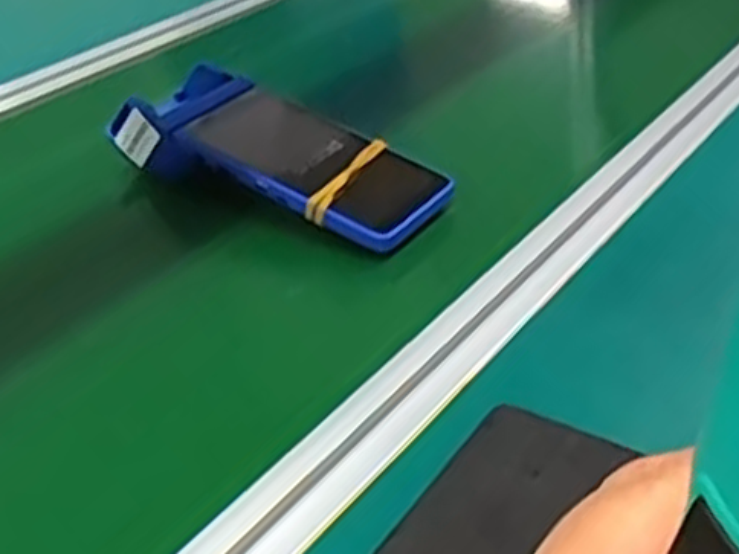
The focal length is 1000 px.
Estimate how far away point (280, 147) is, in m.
0.61
